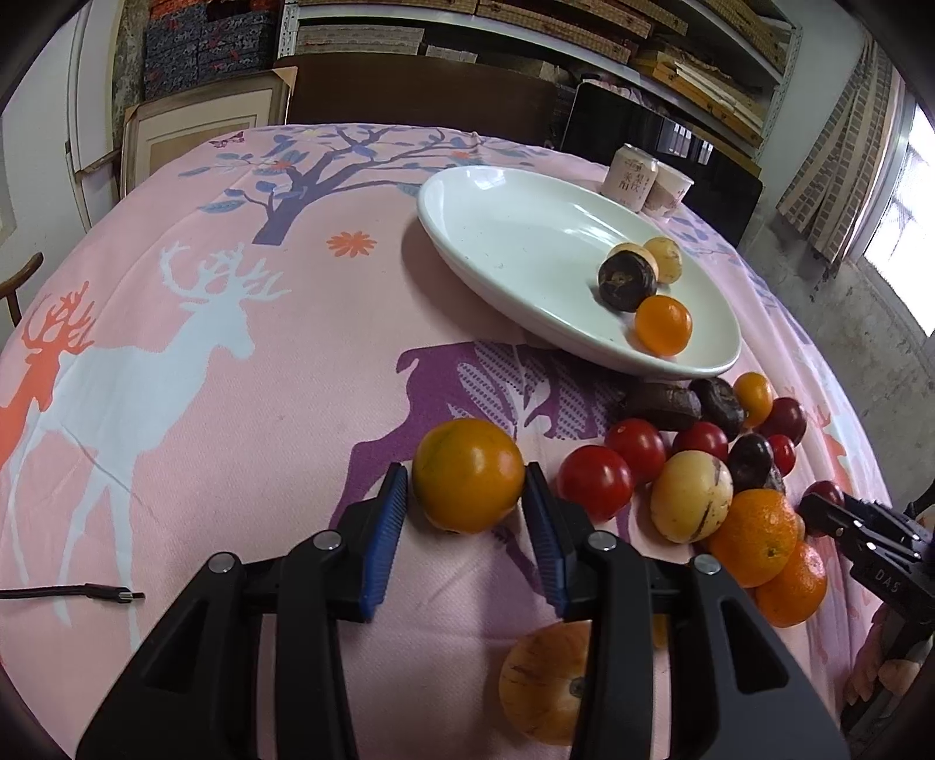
Seen from the reverse side of a transparent slide of this photo, which side of the orange tomato at column 468, row 473 is the glossy red tomato at column 702, row 437 on: left or right? -> Left
The glossy red tomato at column 702, row 437 is not as close as the orange tomato at column 468, row 473 to which side edge of the photo, right or left? -> Left
